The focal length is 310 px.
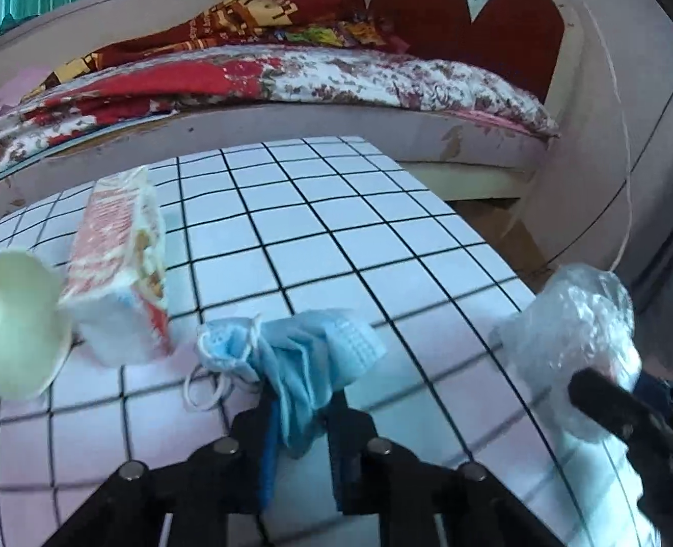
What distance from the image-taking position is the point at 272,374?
0.314 ft

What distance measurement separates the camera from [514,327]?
0.389 ft

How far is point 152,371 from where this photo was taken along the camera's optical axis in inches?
4.64

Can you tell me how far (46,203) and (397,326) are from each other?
343 mm

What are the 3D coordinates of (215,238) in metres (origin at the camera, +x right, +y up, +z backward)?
(-0.076, 0.024, -0.188)

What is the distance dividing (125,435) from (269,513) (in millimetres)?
68

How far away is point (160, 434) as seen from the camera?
9.9 centimetres

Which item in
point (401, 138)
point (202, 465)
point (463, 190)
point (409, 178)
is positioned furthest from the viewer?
point (463, 190)

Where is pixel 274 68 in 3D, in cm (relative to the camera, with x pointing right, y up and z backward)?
(-7.2, 27.4, -34.1)

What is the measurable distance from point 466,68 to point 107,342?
2.438 feet

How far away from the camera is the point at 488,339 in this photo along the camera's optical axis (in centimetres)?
15.7

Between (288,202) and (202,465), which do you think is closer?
(202,465)

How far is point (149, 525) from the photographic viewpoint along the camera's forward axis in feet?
0.143

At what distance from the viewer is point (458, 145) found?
53.8 centimetres

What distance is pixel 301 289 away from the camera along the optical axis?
0.165 m

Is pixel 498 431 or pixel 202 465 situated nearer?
pixel 202 465

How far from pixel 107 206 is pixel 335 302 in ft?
0.430

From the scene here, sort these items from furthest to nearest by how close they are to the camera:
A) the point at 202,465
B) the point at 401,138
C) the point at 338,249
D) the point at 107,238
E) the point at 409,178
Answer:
the point at 401,138 → the point at 409,178 → the point at 338,249 → the point at 107,238 → the point at 202,465

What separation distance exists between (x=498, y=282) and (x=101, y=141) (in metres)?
0.415

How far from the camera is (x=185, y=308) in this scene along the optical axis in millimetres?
146

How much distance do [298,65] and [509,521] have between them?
18.49 inches

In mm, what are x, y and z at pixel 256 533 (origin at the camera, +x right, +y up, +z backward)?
(-26, -92, -79)
